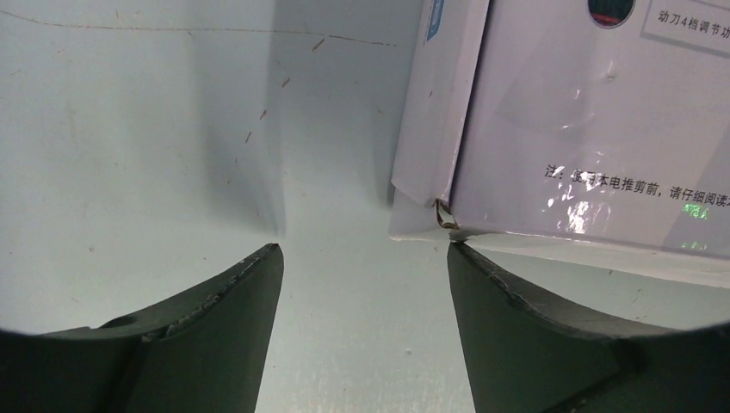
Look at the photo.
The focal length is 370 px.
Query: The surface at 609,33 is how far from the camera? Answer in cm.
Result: Along the camera's viewing axis, the surface at 609,33 is 9.8cm out.
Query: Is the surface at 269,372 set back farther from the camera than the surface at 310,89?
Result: Yep.
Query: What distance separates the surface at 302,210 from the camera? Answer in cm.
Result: As far as I can tell, the surface at 302,210 is 15.9cm from the camera.
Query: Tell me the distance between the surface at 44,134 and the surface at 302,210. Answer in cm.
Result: The distance separating the surface at 44,134 and the surface at 302,210 is roughly 10.2cm.
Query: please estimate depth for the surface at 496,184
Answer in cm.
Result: In camera coordinates, the surface at 496,184 has a depth of 10.6cm.
